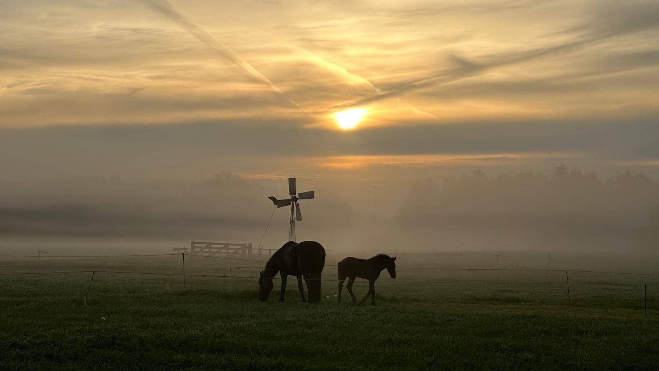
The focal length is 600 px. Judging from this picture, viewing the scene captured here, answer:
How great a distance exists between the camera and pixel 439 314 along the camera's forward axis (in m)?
21.9

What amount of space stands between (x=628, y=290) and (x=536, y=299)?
34.8 ft

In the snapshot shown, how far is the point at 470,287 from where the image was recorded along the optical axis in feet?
133

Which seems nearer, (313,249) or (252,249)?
(313,249)

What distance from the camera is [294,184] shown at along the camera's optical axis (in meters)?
50.9

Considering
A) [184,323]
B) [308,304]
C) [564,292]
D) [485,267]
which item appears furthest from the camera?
[485,267]

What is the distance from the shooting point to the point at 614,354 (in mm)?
16500

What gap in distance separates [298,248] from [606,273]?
133 ft

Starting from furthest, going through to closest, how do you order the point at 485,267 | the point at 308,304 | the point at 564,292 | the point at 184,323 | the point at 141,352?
the point at 485,267 → the point at 564,292 → the point at 308,304 → the point at 184,323 → the point at 141,352

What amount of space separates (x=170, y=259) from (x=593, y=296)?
177 feet

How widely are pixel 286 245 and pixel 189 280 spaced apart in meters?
12.9

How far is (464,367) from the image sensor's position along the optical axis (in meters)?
15.1

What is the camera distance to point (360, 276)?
27047 millimetres

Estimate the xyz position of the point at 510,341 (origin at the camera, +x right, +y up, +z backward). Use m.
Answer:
(5.32, -4.60, -17.58)

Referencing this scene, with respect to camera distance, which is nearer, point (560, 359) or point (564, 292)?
point (560, 359)

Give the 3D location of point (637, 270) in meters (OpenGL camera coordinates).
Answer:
(35.52, -9.80, -68.75)

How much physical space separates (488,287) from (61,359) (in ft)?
101

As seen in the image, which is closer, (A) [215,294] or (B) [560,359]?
(B) [560,359]

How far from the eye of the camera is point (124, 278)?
3900 centimetres

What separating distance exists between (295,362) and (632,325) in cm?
1253

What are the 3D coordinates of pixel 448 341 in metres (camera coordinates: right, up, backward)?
(3.47, -4.54, -17.42)

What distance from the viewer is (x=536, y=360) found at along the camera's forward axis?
627 inches

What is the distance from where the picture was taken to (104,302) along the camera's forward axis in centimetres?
2425
